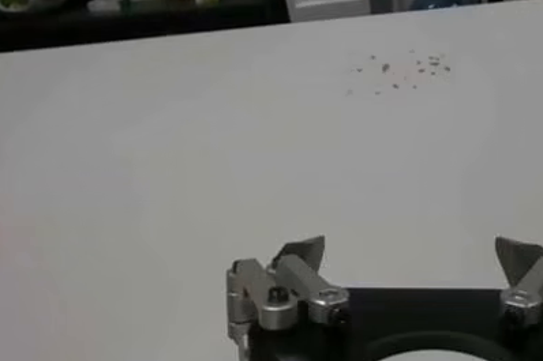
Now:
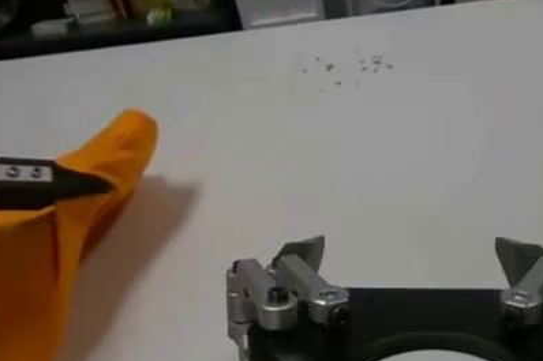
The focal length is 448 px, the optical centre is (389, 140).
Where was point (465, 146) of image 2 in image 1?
[531, 165]
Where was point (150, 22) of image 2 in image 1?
[198, 1]
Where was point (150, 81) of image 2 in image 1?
[205, 74]
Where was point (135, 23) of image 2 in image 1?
[184, 2]
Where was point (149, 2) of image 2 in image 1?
out of view
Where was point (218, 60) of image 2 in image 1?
[272, 55]
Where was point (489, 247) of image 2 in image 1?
out of view
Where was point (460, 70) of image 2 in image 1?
[523, 76]
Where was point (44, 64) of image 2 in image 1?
[103, 52]
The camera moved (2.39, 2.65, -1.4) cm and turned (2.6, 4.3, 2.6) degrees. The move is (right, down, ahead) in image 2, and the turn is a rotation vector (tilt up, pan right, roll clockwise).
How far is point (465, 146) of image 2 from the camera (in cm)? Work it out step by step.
Same point in image 1: (531, 165)
Lens distortion: small
Corrected for the turn = (531, 165) rotated by (-2.6, -4.3, -2.6) degrees = (497, 179)
Shift in y = 179 - 146 = 33 px
Pixels from centre = 179 - 140 = 39 px
Depth = (focal length × move down - pixels from centre × move ahead) / shift = (448 × 2.65 - 39 × (-1.4)) / 33 = (1187.2 - (-54.6)) / 33 = 1241.8 / 33 = 37.6 cm
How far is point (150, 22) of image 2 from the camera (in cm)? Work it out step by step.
Same point in image 1: (198, 1)
Lens distortion: small
Corrected for the turn = (198, 1) rotated by (-2.6, -4.3, -2.6) degrees = (154, 28)
Shift in y = 28 - 22 = 6 px, too small to triangulate
Estimated depth ≈ 164.5 cm
